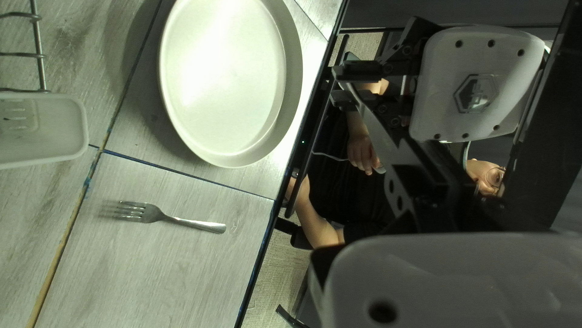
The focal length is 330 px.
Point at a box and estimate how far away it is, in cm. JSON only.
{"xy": [48, 128], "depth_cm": 26.6}
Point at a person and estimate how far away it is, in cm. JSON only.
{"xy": [363, 194], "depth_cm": 103.2}
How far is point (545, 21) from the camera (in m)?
1.15
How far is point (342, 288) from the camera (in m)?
0.07
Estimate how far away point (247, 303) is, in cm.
57.4
